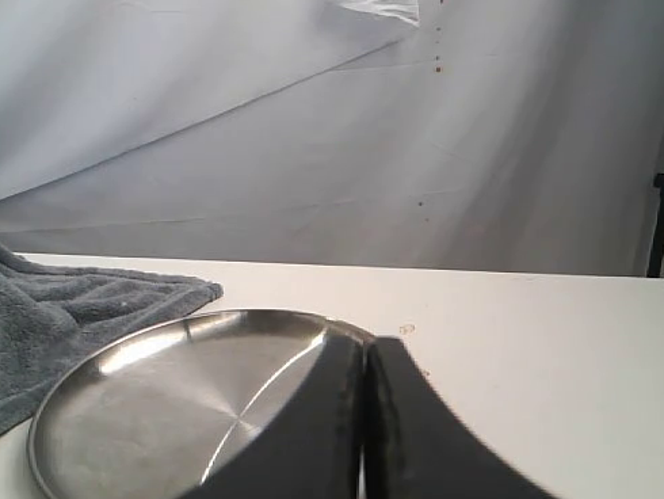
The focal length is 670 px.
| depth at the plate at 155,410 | 0.481 m |
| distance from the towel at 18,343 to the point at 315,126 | 0.764 m |
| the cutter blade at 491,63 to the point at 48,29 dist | no cutter blade in this image |
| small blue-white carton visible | NO |
